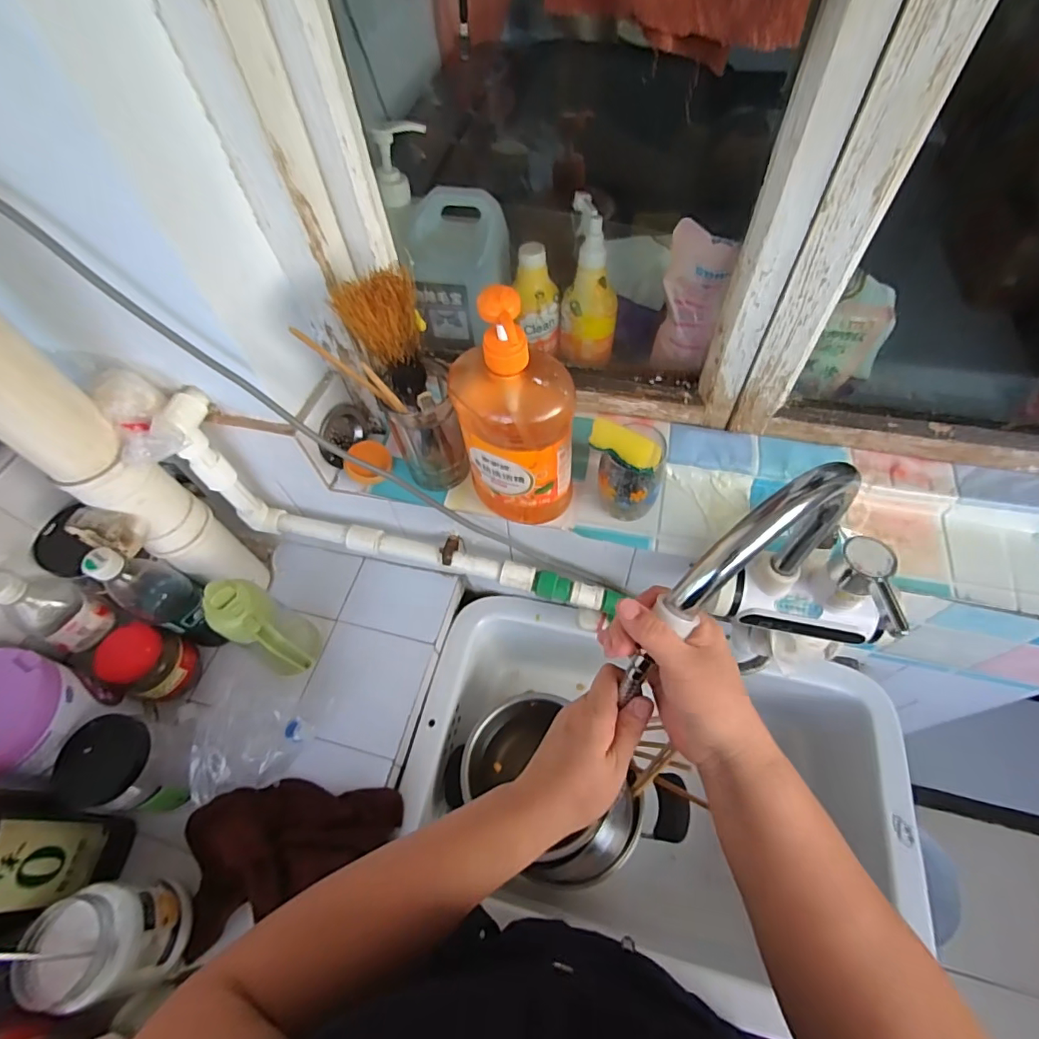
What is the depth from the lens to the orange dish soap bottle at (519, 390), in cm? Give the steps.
Edge pixels: (511, 286), (511, 521)
True size parallel to the image plane: about 22.7 cm
Size in the image = 521 - 286 = 235 px
Focal length: about 510 px
Depth = focal length * true size / size in the image = 510 * 22.7 / 235 = 49.3 cm
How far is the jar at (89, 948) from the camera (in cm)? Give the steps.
Edge pixels: (9, 977), (192, 910)
True size parallel to the image plane: about 18.8 cm
Size in the image = sqrt((192 - 9)^2 + (977 - 910)^2) = 195 px
Depth = focal length * true size / size in the image = 510 * 18.8 / 195 = 49.2 cm
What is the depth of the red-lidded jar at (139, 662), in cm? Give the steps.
Edge pixels: (91, 662), (201, 663)
True size parallel to the image plane: about 14.0 cm
Size in the image = sqrt((201 - 91)^2 + (663 - 662)^2) = 110 px
Depth = focal length * true size / size in the image = 510 * 14.0 / 110 = 64.9 cm
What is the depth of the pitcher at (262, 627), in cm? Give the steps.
Edge pixels: (203, 588), (315, 662)
True size parallel to the image plane: about 16.5 cm
Size in the image = sqrt((315 - 203)^2 + (662 - 588)^2) = 134 px
Depth = focal length * true size / size in the image = 510 * 16.5 / 134 = 62.8 cm
